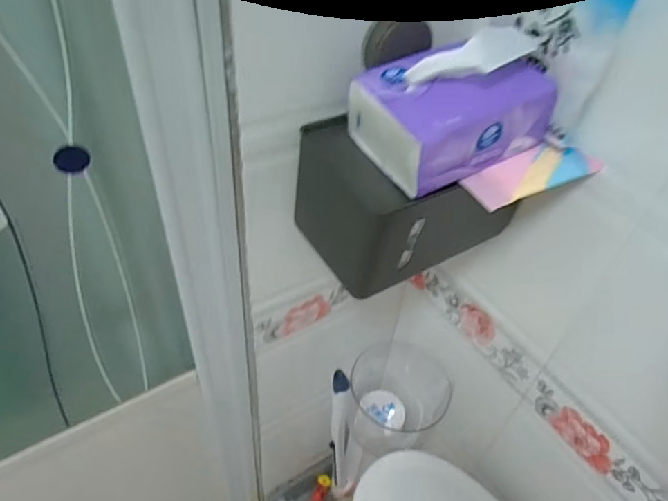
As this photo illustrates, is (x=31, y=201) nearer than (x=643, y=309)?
Yes

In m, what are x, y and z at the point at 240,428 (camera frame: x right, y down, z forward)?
(-0.138, 0.263, 0.730)

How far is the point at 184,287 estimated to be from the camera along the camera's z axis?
0.485 m

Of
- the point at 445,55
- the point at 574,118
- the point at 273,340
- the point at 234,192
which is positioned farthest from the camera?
the point at 273,340

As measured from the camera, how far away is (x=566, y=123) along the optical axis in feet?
1.309

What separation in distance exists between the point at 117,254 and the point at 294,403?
538 millimetres

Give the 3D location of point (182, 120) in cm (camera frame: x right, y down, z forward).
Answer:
(-11.4, -9.8, 37.5)

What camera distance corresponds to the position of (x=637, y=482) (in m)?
0.495

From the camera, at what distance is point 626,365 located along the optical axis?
1.497 feet

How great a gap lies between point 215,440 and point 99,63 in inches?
21.79

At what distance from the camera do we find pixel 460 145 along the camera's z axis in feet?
1.197

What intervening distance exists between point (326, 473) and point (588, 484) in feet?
1.853

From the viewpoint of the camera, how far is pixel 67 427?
53.5cm

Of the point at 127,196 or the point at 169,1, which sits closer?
the point at 169,1

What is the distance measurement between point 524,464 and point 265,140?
20.84 inches

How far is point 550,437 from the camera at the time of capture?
58.3cm

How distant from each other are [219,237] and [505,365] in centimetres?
37.7

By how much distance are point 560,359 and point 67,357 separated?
50.2 centimetres

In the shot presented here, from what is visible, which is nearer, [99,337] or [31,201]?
[31,201]

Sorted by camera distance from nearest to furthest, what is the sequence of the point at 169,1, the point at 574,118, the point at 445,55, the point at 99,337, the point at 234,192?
1. the point at 169,1
2. the point at 445,55
3. the point at 574,118
4. the point at 234,192
5. the point at 99,337

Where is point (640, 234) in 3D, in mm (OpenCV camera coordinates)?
(250, -13, 404)

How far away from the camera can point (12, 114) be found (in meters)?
0.322

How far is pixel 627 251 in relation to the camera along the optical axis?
16.46 inches
